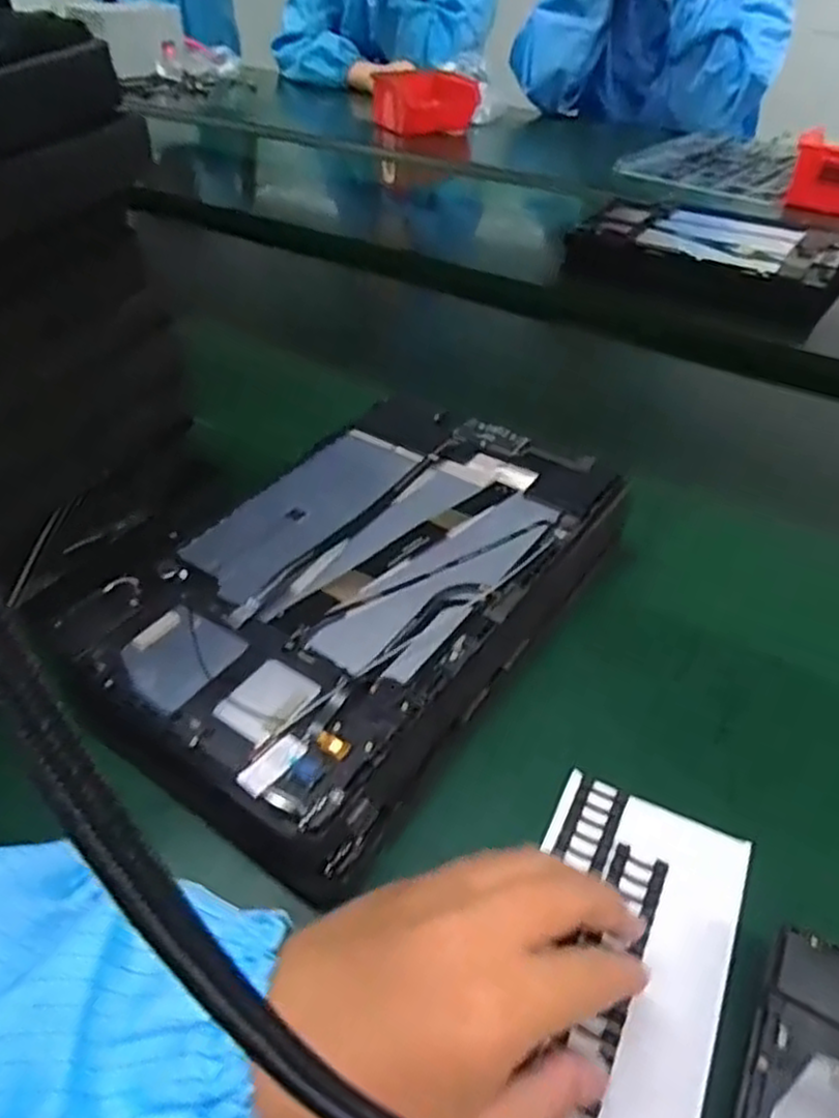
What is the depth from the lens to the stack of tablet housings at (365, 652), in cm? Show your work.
Edges: (588, 458), (278, 883)
Physical size parallel to the image plane ≈ 24.4 cm
Size in the image = √((588 - 278)² + (883 - 458)²) = 526 px
Focal length ≈ 760 px
Distance = focal length · physical size / size in the image = 760 · 24.4 / 526 = 35.3 cm
